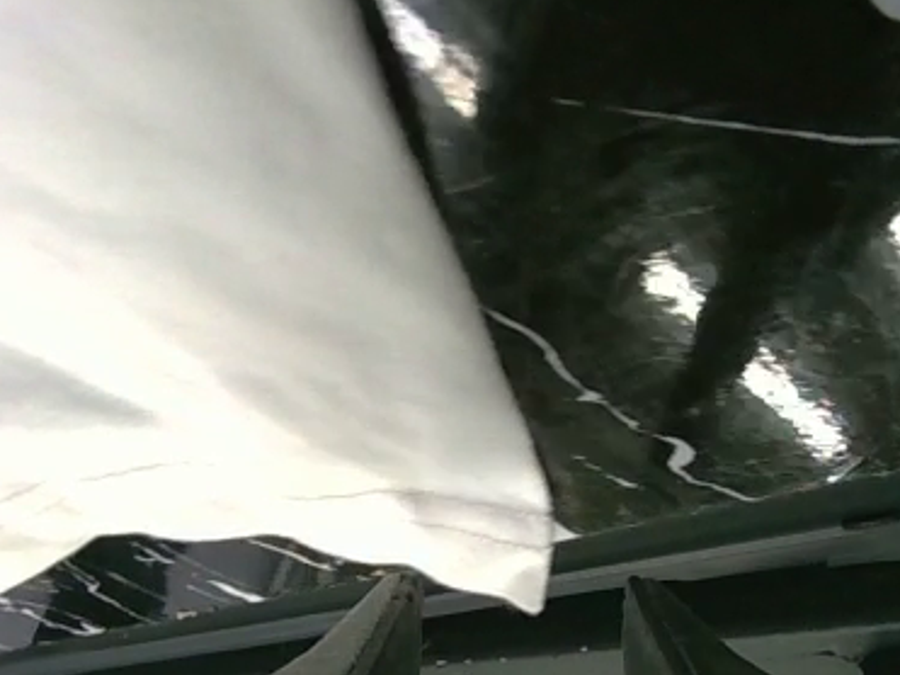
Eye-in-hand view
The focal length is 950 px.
### How far must the arm move sideways so the gripper is aligned with the white fabric located at (98, 258)?
A: left: 51 mm
B: right: 51 mm
A

### Looking at this photo, what's the depth of the white fabric located at (98, 258)?
A: 60 mm
B: 114 mm
B

